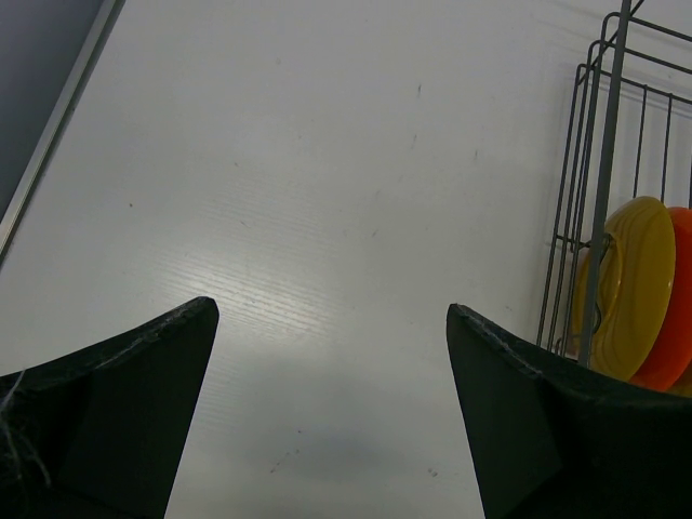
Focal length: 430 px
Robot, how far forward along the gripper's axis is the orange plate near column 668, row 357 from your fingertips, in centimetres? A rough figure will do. 5
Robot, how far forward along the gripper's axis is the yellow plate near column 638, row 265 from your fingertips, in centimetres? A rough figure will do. 10
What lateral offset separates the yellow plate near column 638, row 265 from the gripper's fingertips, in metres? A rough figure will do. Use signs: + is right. +0.20
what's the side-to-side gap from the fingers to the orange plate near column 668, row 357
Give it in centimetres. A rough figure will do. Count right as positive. +21
